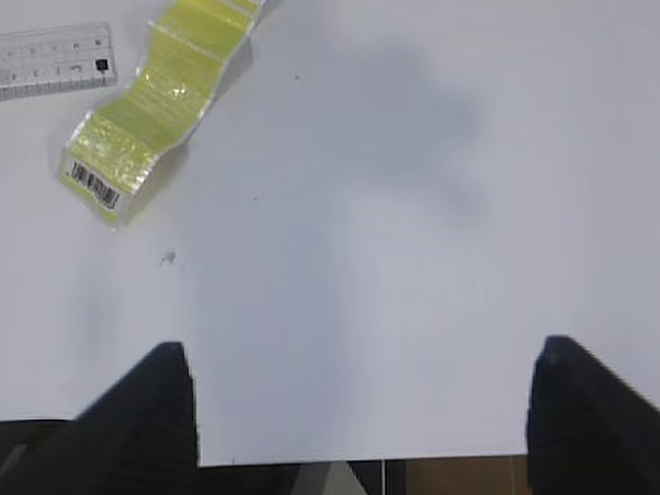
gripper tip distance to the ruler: 0.297 m
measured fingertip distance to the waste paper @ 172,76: 0.253 m
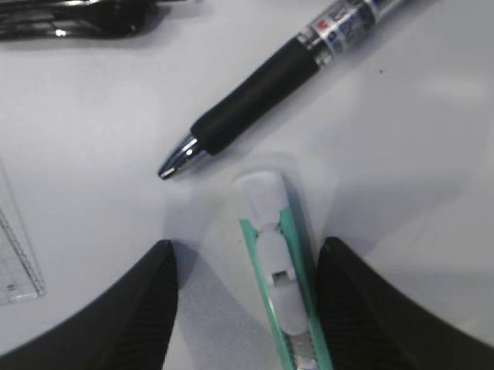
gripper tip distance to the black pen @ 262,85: 0.052 m
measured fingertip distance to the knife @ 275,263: 0.014 m
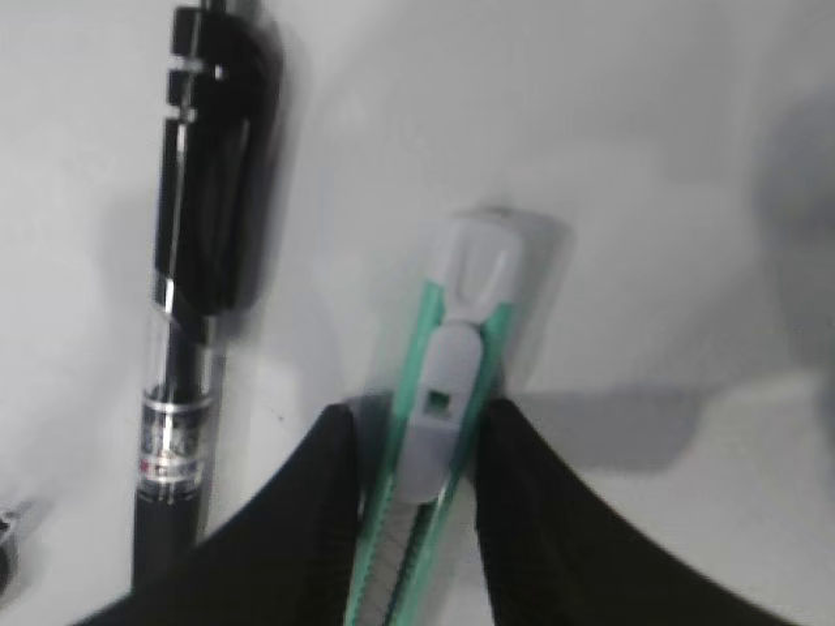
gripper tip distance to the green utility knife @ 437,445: 0.016 m
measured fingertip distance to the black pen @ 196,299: 0.045 m
